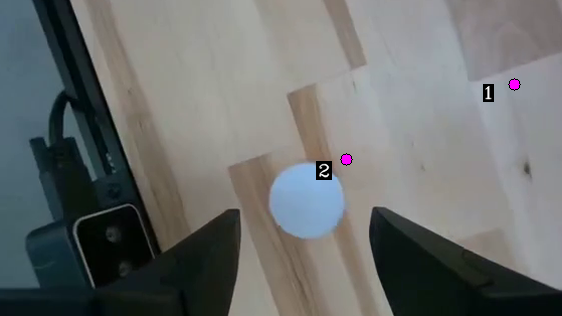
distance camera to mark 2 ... 0.17 m.
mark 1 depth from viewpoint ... 0.16 m.
